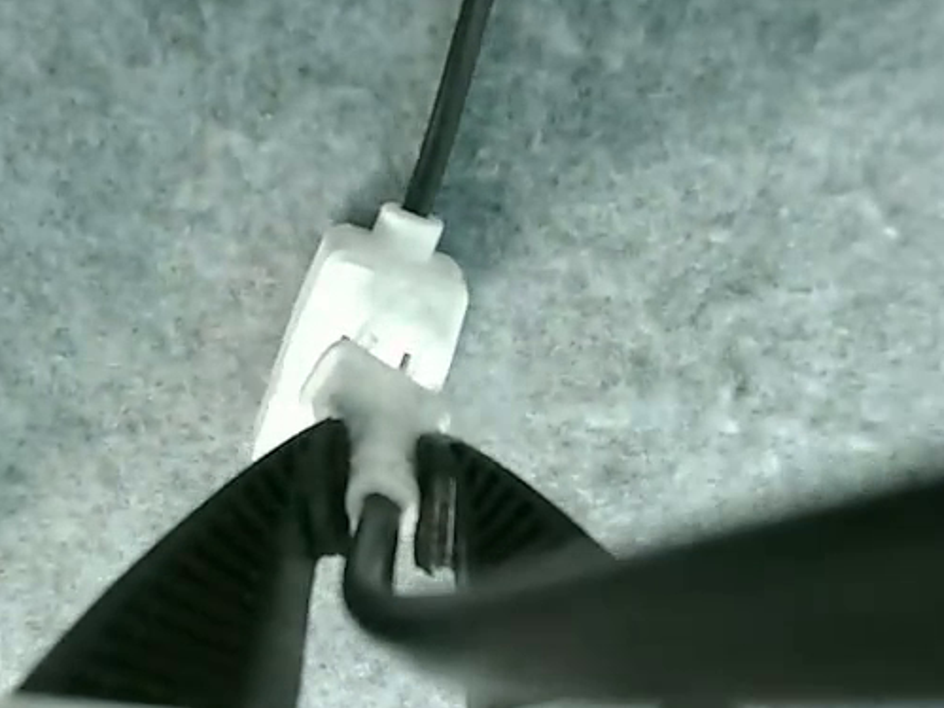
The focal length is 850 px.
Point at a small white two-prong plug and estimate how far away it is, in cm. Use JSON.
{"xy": [367, 436], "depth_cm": 12.3}
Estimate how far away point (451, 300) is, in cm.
14.7
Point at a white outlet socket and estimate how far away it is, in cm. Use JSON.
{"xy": [375, 322], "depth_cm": 14.4}
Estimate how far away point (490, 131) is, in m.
0.157
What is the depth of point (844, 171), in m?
0.162
